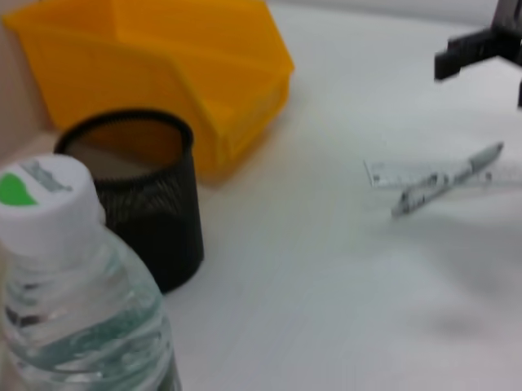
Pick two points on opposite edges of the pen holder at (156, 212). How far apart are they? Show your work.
Physical size ≈ 11.8 cm
Edge pixels: (104, 114), (203, 254)
Apparent size = √((203 - 104)² + (254 - 114)²) = 171 px
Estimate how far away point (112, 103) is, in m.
0.43
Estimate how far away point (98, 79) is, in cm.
41.7
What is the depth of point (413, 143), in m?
0.47
